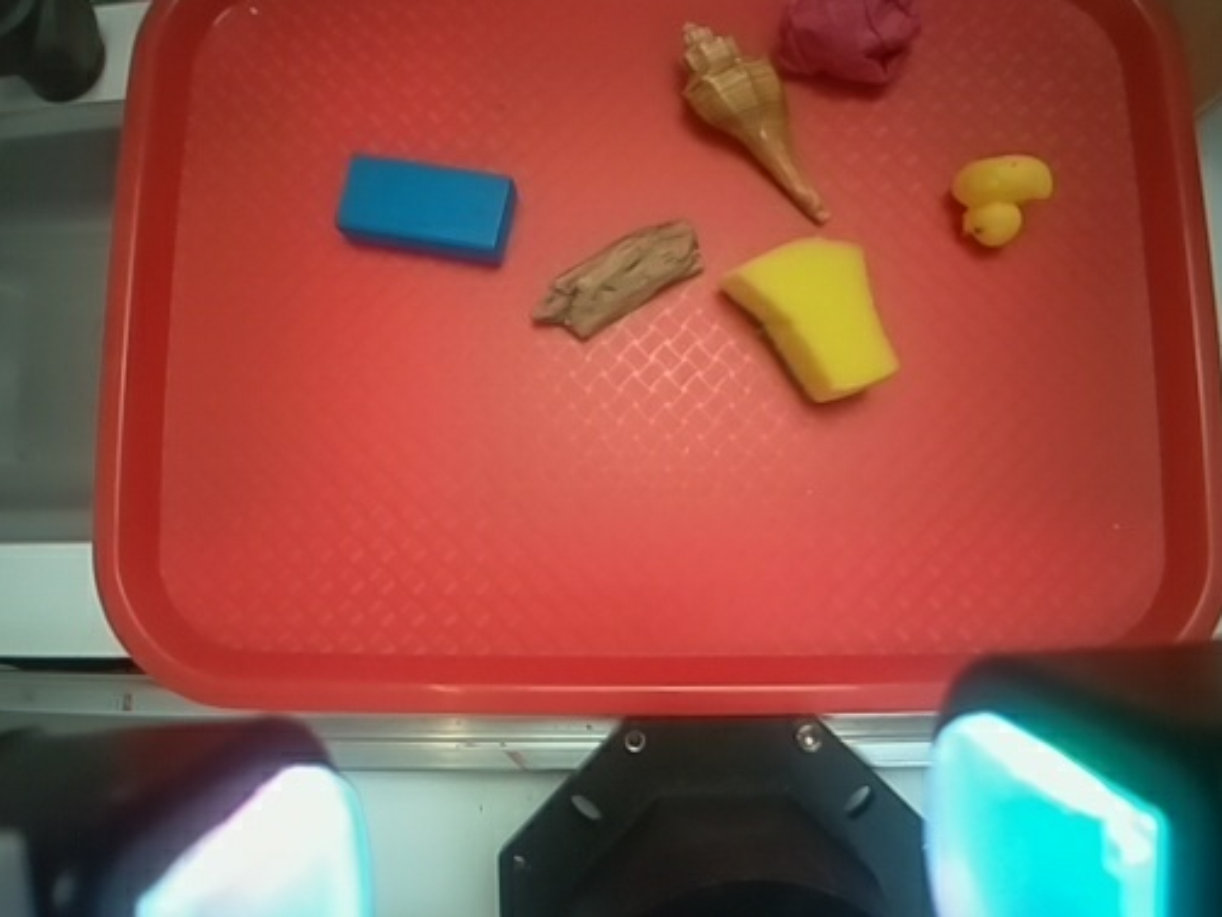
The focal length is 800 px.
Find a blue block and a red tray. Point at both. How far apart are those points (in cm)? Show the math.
Blue block: at (423, 209), depth ≈ 28.5 cm
Red tray: at (643, 602), depth ≈ 28.7 cm
Offset in the image plane ≈ 16.2 cm
Depth offset = 28.7 - 28.5 = 0.2 cm
Straight-line distance = √(offset in the image plane² + depth offset²) = √(16.2² + 0.2²) = 16.2 cm
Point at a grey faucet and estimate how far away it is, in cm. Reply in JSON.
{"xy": [10, 35], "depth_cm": 27.0}
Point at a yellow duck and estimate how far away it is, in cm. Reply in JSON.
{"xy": [1000, 195], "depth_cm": 27.9}
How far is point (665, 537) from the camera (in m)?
0.289
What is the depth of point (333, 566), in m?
0.289
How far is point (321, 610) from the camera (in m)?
0.287
